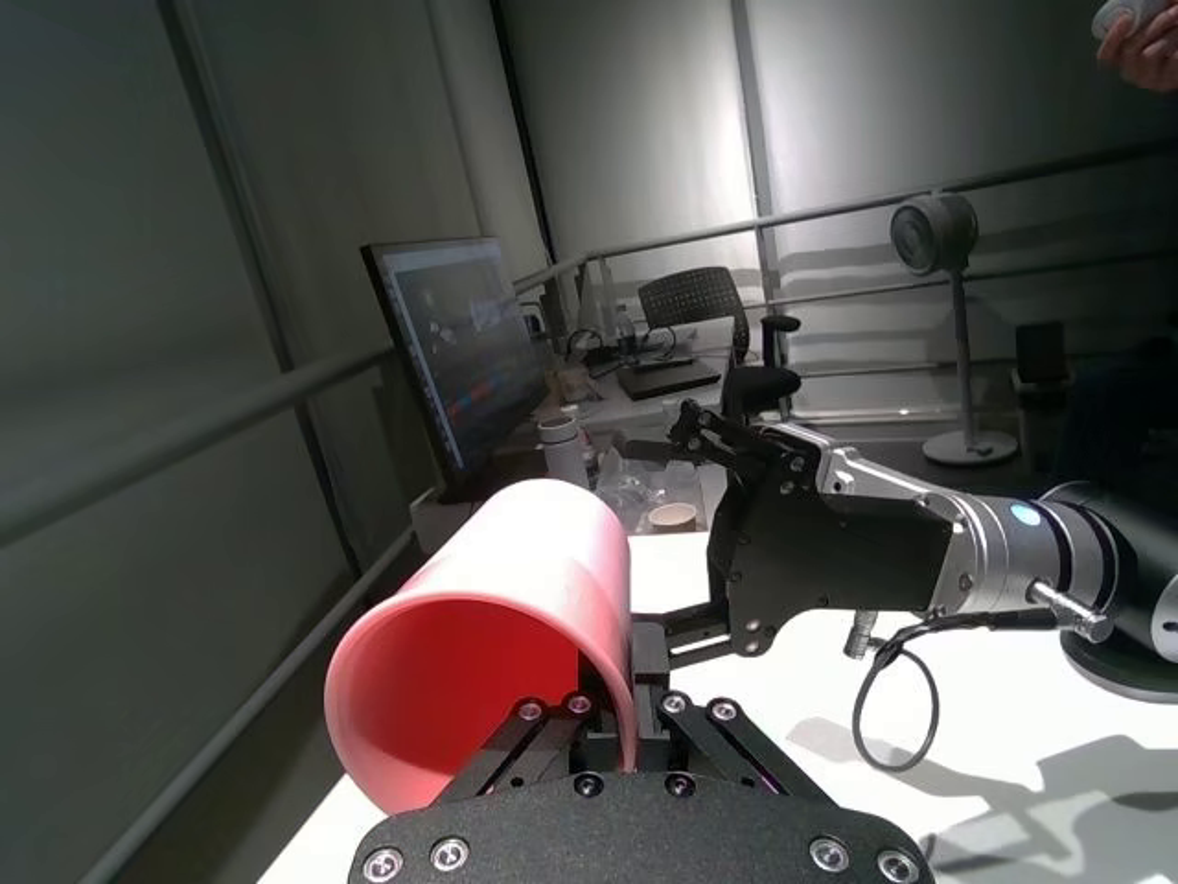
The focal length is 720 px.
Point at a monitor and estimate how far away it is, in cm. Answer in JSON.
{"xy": [444, 293], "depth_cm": 120.8}
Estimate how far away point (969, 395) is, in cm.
269.2
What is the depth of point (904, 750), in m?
0.458
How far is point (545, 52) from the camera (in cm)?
310.6
